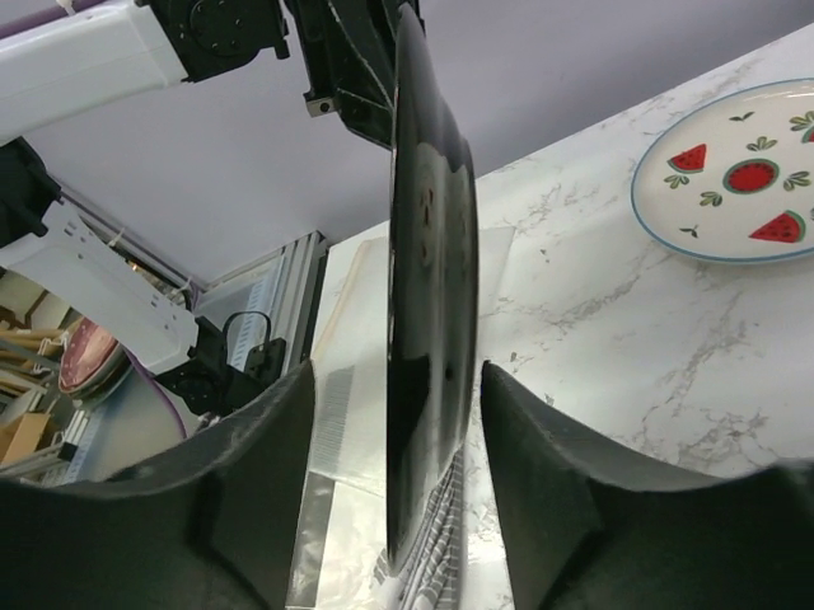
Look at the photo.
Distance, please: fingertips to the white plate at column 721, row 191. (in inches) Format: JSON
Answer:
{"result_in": 17.1}
